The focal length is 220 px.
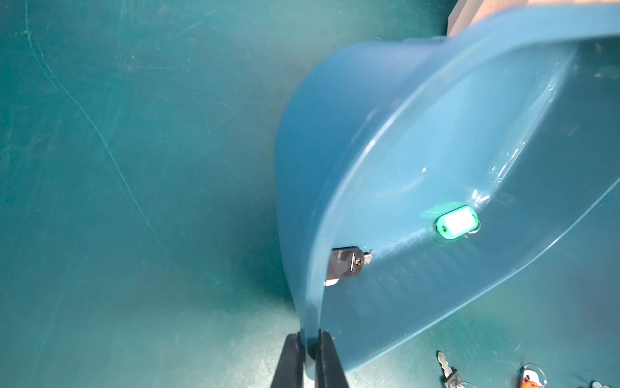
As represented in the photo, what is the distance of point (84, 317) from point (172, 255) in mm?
55

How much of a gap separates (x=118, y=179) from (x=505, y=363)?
347 millimetres

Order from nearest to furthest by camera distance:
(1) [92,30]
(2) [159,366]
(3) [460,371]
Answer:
(2) [159,366] < (1) [92,30] < (3) [460,371]

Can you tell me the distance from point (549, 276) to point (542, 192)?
0.419 ft

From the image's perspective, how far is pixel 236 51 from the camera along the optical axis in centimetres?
19.2

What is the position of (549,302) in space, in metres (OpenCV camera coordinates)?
(0.249, 0.105, 0.228)

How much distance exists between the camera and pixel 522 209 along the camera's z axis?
0.608 feet

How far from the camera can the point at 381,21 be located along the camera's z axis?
0.801ft

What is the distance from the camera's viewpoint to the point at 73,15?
0.164 metres

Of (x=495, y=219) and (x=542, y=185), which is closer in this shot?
(x=542, y=185)

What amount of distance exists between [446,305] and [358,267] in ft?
0.257

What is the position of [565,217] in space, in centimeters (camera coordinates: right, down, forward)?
(19.1, 1.7, 16.7)

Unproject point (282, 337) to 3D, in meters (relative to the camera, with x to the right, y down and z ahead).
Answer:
(-0.019, 0.094, 0.154)

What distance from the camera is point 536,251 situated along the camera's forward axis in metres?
0.183

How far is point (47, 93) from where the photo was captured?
0.490 feet

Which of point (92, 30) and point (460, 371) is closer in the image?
point (92, 30)

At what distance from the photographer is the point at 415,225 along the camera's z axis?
19.3 centimetres

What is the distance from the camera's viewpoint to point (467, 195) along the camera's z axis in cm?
19.6

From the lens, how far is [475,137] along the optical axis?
0.161 meters

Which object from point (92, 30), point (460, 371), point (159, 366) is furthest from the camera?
point (460, 371)

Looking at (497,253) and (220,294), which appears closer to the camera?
(220,294)

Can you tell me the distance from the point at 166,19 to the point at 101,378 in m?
0.235

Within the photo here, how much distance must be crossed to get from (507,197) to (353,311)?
16.0cm
